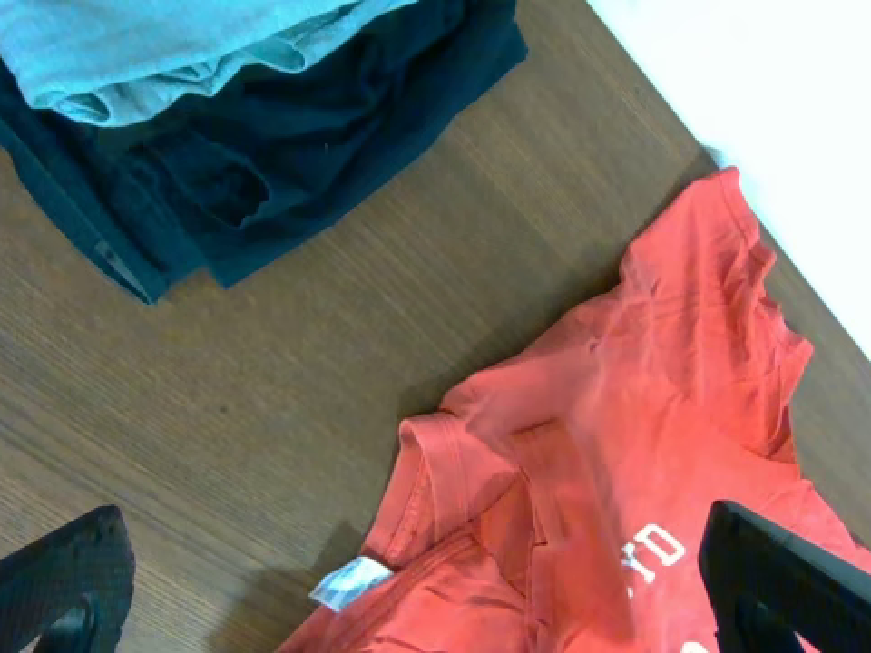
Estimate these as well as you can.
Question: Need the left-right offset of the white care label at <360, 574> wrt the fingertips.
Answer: Left 3.2cm

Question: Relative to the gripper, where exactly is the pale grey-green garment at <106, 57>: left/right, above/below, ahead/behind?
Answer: Left 11.9cm, up 6.7cm, forward 17.4cm

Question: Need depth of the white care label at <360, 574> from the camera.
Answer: Roughly 31.9cm

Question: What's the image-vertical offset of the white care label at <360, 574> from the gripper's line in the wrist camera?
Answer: Down 18.8cm

